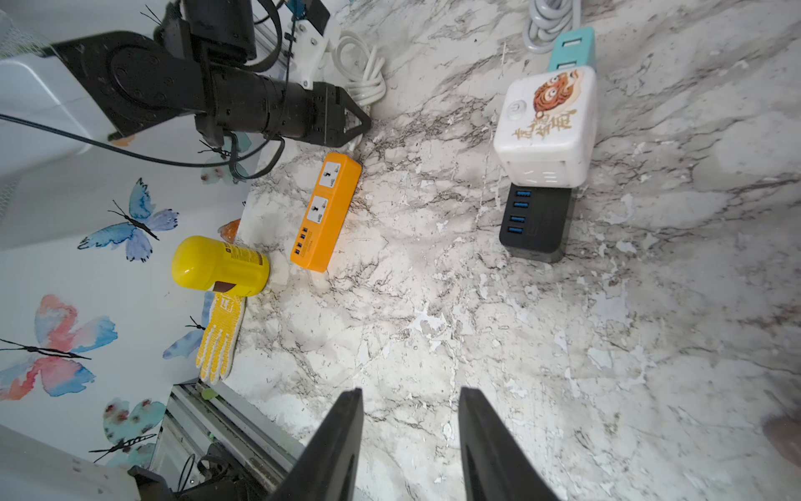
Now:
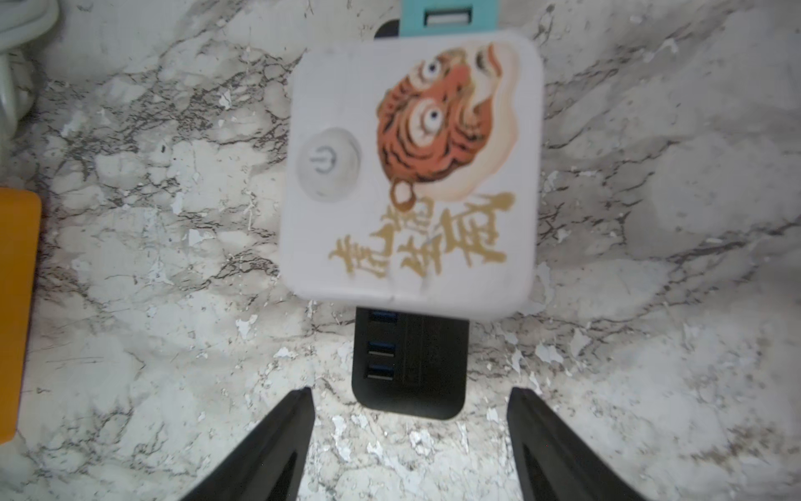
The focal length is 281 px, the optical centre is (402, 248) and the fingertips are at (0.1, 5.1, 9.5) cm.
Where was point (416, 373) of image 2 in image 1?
[534, 230]
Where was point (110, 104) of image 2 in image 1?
[396, 127]
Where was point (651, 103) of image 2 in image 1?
[722, 98]
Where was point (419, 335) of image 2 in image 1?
[539, 210]
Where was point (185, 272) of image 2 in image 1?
[416, 200]
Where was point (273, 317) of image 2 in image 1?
[456, 222]
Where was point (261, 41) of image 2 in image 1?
[473, 92]
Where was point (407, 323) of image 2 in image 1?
[534, 206]
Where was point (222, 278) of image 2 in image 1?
[434, 202]
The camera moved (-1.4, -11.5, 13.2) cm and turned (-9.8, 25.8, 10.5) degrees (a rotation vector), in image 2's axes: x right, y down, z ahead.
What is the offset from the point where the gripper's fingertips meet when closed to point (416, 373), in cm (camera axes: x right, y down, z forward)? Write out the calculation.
Match in image 1: (534, 230)
Lens distortion: small
Corrected for the turn = (534, 230) rotated by (9.8, -25.8, -10.5) degrees = (392, 173)
Shift in y = 173 - 373 = -200 px
Pixels from centre = 173 - 248 = -75 px
Depth = (focal length * move down - pixels from centre * move ahead) / shift = (281 * (-11.5) - (-75) * 13.2) / (-200) = (-3231.5 - (-990)) / (-200) = -2241.5 / (-200) = 11.2 cm
Right of the camera: about 0.6 cm
Down from the camera: about 4.7 cm
Offset = (right, down, depth) - fingertips = (0.6, 4.7, 11.2) - (0.1, 5.1, 9.5) = (0.5, -0.4, 1.7) cm
If I closed now, would that point be between the fingertips? no
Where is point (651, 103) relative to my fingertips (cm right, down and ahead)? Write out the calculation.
Match in image 1: (722, 98)
Lens distortion: small
Corrected for the turn = (722, 98) rotated by (9.8, -25.8, -10.5) degrees = (512, 50)
Shift in x = 512 - 651 = -139 px
Pixels from centre = 512 - 402 = 110 px
Depth = (focal length * move right - pixels from centre * move ahead) / shift = (281 * (-1.4) - 110 * 13.2) / (-139) = (-393.4 - 1452) / (-139) = -1845.4 / (-139) = 13.3 cm
Right of the camera: about 11.8 cm
Down from the camera: about -6.4 cm
Offset = (right, down, depth) - fingertips = (11.8, -6.4, 13.3) - (0.1, 5.1, 9.5) = (11.7, -11.5, 3.8) cm
If I closed now, would that point be between the fingertips? no
